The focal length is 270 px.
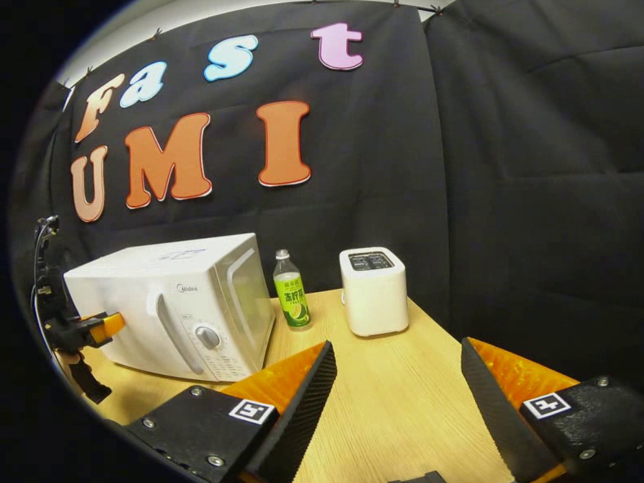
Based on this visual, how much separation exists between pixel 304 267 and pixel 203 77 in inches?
33.02

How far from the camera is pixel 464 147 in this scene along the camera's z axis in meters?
0.745

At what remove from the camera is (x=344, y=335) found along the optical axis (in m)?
0.509

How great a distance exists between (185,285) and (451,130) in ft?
3.127

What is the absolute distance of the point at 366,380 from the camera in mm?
353

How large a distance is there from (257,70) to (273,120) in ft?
0.765

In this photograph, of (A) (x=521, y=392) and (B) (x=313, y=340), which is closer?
(A) (x=521, y=392)

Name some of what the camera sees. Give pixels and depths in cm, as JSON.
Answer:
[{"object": "table", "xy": [391, 402], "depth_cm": 29.2}, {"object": "microwave", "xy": [175, 304], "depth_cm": 33.2}]

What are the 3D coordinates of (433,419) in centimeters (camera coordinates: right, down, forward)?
(11.6, 26.1, 23.7)

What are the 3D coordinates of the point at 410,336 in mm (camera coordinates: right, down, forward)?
(158, 210, 451)

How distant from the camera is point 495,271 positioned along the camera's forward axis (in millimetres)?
678

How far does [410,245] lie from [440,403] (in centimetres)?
65.1

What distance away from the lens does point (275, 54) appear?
68.8 centimetres

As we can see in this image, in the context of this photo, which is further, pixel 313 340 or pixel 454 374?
pixel 313 340

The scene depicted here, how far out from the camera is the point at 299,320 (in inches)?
22.07

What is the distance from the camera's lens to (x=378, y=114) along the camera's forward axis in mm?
772

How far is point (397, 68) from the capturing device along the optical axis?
740 millimetres

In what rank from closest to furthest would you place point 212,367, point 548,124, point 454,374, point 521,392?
point 521,392 → point 454,374 → point 212,367 → point 548,124
